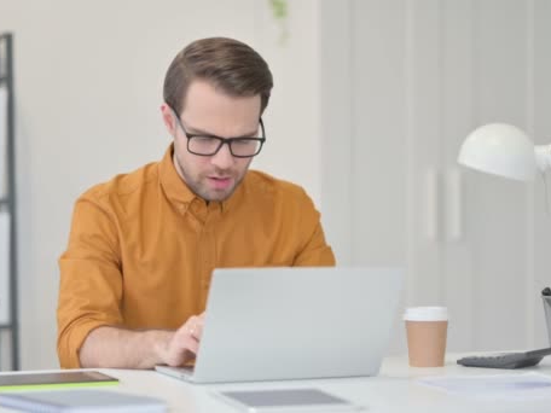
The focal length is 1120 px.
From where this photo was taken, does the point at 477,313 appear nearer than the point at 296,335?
No

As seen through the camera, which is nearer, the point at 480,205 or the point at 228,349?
the point at 228,349

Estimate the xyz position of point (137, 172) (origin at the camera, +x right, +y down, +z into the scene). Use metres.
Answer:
(-0.30, -0.08, 2.45)

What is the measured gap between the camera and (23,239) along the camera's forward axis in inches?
147

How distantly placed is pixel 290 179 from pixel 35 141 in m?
0.86

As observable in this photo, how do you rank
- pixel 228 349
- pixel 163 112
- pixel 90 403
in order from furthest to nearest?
1. pixel 163 112
2. pixel 228 349
3. pixel 90 403

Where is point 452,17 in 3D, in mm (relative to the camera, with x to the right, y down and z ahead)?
(585, -625, 3691)

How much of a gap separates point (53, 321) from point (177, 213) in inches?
58.6

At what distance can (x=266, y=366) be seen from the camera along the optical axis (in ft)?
5.78

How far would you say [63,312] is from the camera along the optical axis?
2187 millimetres

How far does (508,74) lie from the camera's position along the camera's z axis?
149 inches

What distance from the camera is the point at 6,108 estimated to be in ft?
11.5

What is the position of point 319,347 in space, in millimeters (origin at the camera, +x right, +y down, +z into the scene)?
(71, 226, 1790)

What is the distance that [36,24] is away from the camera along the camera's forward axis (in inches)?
146

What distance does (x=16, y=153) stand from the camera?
372cm

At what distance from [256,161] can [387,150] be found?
1.51 feet

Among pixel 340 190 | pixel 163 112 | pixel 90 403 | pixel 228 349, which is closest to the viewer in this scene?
pixel 90 403

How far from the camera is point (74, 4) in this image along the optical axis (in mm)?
3749

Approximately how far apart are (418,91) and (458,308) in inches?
29.1

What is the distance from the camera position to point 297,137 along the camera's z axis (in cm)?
362

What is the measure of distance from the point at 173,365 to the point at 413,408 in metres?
0.52

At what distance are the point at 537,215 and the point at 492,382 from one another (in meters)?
2.16
